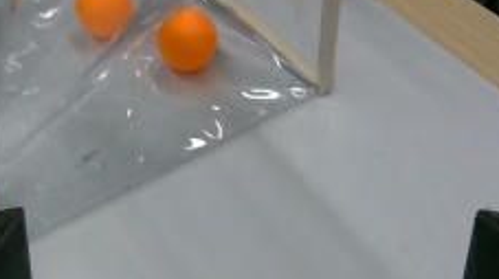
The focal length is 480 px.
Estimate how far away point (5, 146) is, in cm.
29.3
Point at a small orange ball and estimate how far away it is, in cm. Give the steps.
Position in the image: (187, 38)
Edge pixels: (187, 7), (187, 71)
Size in the image = 71 − 7 = 64 px
Physical size ≈ 4.0 cm
Depth = focal length × physical size / size in the image = 480 × 4.0 / 64 = 30.0 cm
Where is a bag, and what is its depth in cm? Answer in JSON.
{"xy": [29, 99], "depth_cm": 31.6}
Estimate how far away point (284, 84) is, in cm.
32.3
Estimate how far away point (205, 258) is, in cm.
24.9
